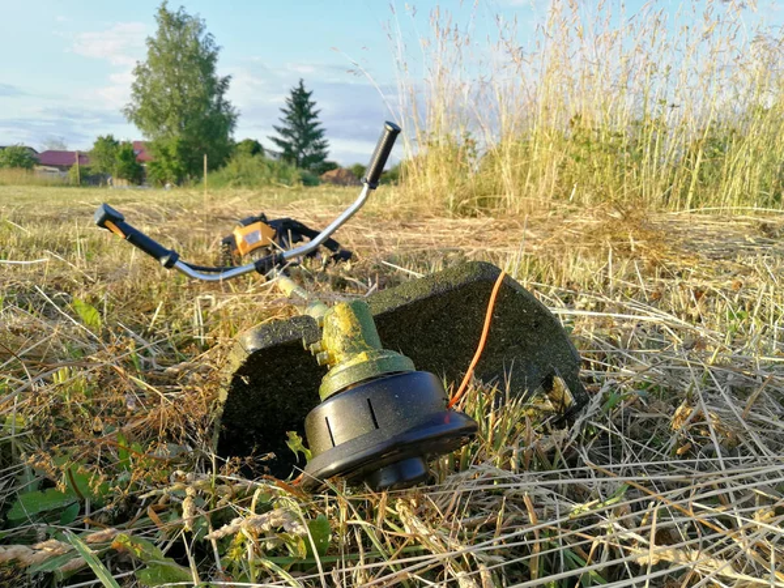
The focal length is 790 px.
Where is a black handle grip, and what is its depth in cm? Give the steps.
Pixel: (133, 235)
Opposite edges: (96, 211), (174, 263)
Apparent span = sqrt((174 - 96)**2 + (263 - 211)**2) = 94 px
Physical span ~ 13.0 cm
Depth = focal length * physical span / apparent span = 790 * 13.0 / 94 = 109.3 cm
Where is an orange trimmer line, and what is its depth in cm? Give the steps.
Pixel: (481, 341)
Opposite edges: (448, 408), (505, 271)
Apparent span = sqrt((505 - 448)**2 + (408 - 271)**2) = 148 px
Physical span ~ 12.6 cm
Depth = focal length * physical span / apparent span = 790 * 12.6 / 148 = 67.3 cm
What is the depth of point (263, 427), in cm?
76.8
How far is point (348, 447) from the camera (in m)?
0.591
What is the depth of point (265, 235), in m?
1.331
